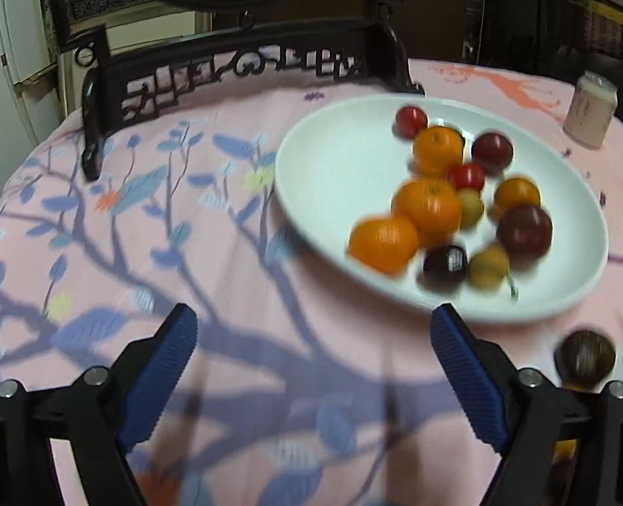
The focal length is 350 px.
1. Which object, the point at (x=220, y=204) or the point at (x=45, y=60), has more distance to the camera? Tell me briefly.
The point at (x=45, y=60).
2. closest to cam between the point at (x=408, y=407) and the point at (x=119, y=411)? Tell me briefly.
The closer one is the point at (x=119, y=411).
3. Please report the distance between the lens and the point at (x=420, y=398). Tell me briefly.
Somewhere near 15.4 centimeters.
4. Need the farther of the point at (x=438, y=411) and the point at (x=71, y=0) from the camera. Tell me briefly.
That would be the point at (x=71, y=0).
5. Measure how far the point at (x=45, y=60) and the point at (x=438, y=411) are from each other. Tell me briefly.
That's roughly 152.4 centimeters.
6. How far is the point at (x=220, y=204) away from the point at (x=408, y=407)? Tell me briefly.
Somewhere around 18.7 centimeters.
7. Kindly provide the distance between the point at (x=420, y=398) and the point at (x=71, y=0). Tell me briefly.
My estimate is 158.3 centimeters.
